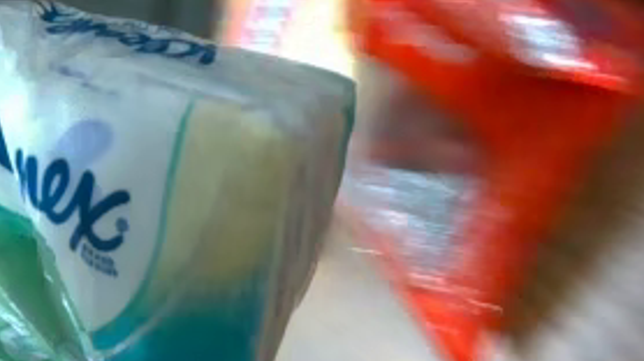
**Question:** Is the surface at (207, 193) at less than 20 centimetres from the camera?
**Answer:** yes

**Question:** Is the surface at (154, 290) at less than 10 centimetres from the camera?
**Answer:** yes

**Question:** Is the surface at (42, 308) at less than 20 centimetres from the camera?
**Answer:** yes

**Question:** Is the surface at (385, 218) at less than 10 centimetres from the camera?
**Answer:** no

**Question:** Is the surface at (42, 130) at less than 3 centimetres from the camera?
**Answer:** no

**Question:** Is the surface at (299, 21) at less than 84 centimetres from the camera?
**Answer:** yes

